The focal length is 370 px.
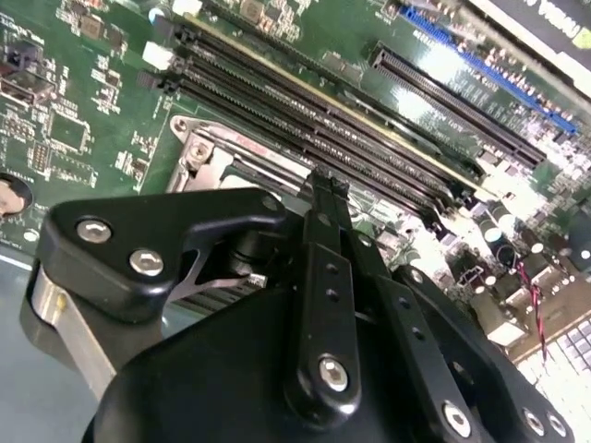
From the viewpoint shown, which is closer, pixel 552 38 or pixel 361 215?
pixel 552 38

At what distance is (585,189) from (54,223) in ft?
0.719

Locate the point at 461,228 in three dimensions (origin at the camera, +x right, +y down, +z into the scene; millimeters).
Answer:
(78, 4, 170)

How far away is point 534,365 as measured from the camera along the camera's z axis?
19.0 cm

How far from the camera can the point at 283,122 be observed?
0.160 metres

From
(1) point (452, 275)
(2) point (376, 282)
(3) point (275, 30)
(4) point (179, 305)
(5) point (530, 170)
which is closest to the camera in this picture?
(2) point (376, 282)

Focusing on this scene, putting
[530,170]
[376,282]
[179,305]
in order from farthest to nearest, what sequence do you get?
[179,305] > [530,170] > [376,282]

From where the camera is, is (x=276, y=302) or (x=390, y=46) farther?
(x=390, y=46)

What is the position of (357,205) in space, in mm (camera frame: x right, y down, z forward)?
(32, -7, 186)

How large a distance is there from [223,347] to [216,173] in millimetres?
115

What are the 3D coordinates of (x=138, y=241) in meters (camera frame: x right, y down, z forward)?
(-0.032, 0.004, 0.076)

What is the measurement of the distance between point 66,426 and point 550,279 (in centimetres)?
24.8

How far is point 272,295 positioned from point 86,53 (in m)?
0.134

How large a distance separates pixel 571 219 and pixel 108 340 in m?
0.216

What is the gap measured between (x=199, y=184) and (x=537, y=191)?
16.5 cm

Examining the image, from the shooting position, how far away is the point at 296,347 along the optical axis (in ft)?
0.218

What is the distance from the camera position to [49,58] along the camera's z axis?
150 millimetres

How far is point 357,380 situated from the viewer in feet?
0.211

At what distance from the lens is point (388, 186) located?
0.177 m

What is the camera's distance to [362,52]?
146mm

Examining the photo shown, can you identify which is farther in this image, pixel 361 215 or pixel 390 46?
pixel 361 215

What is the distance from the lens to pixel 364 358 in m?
0.079

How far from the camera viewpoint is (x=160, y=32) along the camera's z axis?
12.7 centimetres
